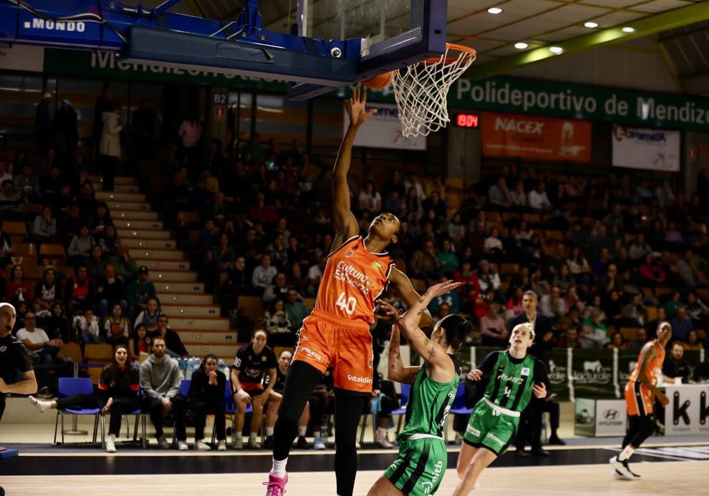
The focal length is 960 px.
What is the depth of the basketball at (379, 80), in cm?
658.6
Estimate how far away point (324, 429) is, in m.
12.469
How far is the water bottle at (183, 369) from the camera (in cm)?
1310.2
